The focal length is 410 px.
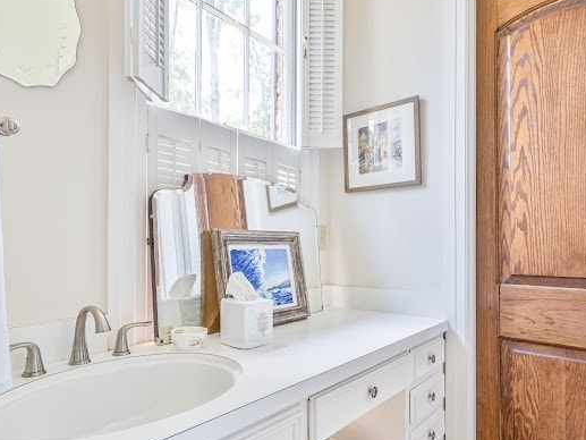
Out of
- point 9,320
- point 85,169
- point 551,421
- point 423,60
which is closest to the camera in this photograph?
point 9,320

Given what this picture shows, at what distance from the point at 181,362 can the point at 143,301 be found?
272 millimetres

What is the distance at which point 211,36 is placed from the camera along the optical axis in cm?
162

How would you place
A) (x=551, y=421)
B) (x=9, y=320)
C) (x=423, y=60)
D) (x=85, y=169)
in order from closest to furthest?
(x=9, y=320) < (x=85, y=169) < (x=551, y=421) < (x=423, y=60)

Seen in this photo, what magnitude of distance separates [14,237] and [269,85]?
4.20 ft

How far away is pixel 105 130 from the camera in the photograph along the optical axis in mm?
1229

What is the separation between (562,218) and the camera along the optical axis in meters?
1.51

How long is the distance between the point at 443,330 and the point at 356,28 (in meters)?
1.48

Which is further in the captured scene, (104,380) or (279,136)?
(279,136)

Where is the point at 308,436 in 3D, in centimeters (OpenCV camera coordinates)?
(4, 54, 102)

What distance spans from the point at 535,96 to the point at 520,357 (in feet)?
3.30

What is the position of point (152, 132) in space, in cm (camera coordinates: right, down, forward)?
(-46, -29, 135)

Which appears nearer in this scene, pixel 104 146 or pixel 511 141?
pixel 104 146

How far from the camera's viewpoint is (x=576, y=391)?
57.2 inches

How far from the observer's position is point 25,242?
105 cm

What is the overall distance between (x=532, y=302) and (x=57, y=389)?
159cm

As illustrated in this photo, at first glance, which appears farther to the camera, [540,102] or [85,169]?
[540,102]

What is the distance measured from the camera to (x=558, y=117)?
153cm

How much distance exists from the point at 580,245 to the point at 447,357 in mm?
665

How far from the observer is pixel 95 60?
47.6 inches

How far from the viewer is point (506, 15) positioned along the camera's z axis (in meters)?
1.67

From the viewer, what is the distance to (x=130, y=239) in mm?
1270

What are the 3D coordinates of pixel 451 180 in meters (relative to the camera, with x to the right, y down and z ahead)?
(0.66, -0.16, 1.72)
